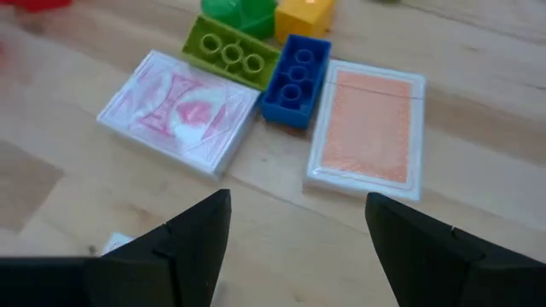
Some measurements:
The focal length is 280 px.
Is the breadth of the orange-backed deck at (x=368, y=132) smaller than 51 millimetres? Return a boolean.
false
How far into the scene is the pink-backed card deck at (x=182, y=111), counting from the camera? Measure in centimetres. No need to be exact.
approx. 19 centimetres
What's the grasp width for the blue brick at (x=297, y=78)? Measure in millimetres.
approx. 34 millimetres
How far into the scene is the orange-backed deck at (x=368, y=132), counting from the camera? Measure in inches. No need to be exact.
approx. 7 inches
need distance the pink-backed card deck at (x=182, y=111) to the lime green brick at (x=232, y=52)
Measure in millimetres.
approx. 56 millimetres
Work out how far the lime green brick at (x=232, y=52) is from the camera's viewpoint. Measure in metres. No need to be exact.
approx. 0.20 metres
